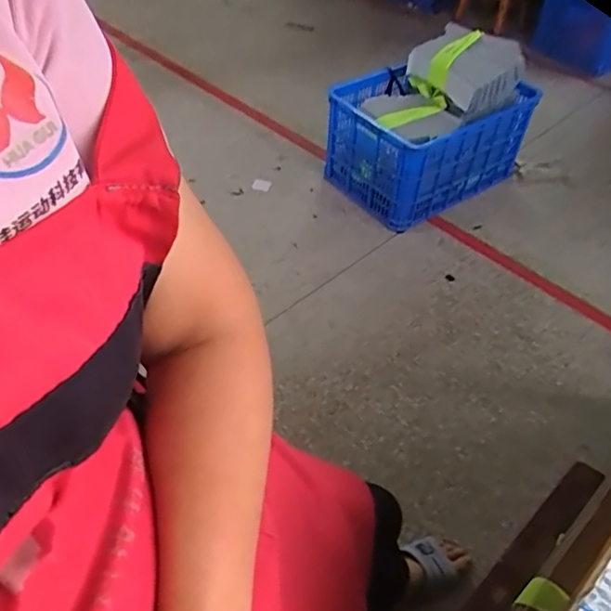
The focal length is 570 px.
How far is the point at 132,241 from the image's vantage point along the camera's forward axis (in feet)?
0.83

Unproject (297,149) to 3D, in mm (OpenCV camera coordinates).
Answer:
(-27, -532, 1953)

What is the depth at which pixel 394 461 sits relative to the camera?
1.25m

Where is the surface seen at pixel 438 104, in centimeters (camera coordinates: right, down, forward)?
(38.8, -58.6, 166.4)

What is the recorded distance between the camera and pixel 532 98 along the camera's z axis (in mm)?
1653

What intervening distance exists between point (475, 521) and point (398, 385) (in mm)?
344

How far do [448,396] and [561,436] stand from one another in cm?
27.2

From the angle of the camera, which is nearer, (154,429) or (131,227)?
(131,227)

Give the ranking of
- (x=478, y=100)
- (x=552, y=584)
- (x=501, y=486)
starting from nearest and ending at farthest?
(x=552, y=584), (x=501, y=486), (x=478, y=100)

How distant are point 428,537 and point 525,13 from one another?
2.17 meters

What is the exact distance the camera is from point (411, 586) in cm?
100.0

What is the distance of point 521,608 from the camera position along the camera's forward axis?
2.995 feet

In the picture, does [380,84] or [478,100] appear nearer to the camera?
[478,100]

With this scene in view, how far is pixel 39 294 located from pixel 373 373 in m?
1.28

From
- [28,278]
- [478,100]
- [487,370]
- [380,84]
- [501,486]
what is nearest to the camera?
[28,278]

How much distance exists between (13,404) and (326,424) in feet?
3.80

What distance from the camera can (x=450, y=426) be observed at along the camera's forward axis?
51.90 inches

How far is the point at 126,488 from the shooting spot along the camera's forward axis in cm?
29.8

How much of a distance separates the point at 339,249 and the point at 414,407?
54.3 cm

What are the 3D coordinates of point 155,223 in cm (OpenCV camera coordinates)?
(-6.5, -3.6, 24.9)

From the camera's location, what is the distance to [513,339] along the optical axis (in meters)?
1.50

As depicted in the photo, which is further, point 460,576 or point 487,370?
point 487,370

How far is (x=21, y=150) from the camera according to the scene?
0.633 ft
